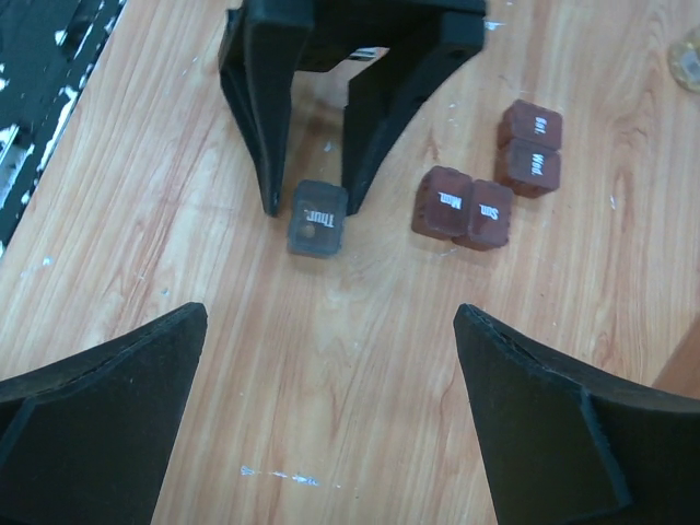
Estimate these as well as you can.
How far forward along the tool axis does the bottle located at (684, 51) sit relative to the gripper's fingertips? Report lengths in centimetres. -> The gripper's remaining advance to be level with the bottle located at (684, 51) is 28.9 cm.
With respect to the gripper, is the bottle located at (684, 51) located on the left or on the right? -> Relative to the gripper, the bottle located at (684, 51) is on the right.
